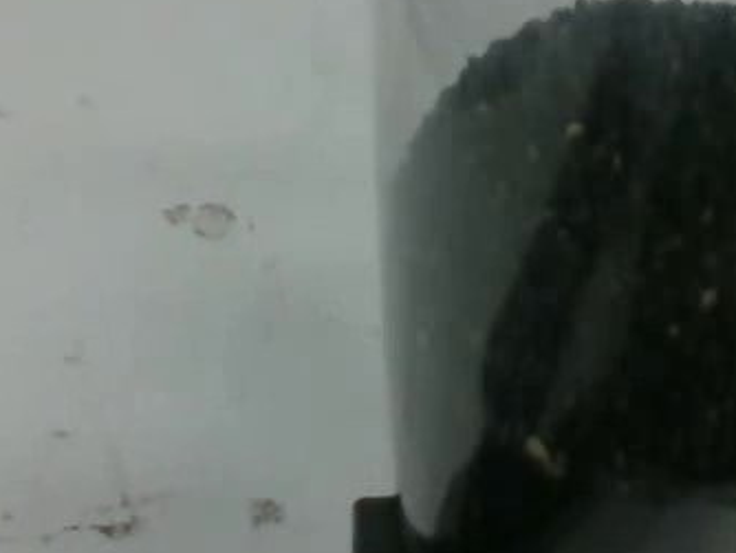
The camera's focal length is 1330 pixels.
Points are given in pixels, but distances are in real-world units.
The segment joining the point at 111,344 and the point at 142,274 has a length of 24 millimetres.
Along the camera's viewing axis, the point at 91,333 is 348 millimetres out.
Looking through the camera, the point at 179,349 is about 342 millimetres away.
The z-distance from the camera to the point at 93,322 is 350 millimetres.
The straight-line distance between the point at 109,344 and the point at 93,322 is 9 millimetres.
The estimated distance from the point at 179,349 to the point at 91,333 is 25 millimetres.
